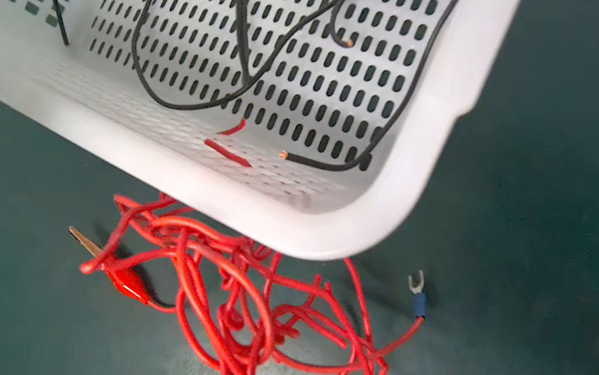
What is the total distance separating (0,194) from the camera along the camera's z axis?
13.13 inches

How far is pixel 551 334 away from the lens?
0.184m

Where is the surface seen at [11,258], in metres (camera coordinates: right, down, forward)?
(-0.210, 0.049, 0.315)

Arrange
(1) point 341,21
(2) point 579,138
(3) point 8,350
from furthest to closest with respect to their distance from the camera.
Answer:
(3) point 8,350 → (1) point 341,21 → (2) point 579,138

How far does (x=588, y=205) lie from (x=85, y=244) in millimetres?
308

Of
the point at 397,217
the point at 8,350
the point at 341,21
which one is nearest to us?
the point at 397,217

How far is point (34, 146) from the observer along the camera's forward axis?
1.089 feet

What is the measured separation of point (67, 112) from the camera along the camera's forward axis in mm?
178

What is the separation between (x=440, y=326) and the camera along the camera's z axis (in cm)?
20.3

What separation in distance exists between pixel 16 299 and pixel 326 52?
272 mm

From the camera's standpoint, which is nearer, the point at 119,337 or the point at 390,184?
the point at 390,184

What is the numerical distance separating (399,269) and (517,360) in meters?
0.070

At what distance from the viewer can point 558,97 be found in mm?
206

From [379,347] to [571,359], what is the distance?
0.092m

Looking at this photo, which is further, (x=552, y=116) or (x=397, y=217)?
(x=552, y=116)

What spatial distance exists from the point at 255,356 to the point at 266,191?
56 mm

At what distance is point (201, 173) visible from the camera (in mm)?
148

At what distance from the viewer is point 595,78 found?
0.201 m

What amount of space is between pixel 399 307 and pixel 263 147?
11.7 cm

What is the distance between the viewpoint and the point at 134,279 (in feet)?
0.887

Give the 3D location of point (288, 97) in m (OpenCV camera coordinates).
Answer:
(-0.005, -0.053, 0.256)

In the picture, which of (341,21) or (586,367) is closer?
(586,367)

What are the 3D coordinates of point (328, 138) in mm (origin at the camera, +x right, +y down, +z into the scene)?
(19, -28, 244)
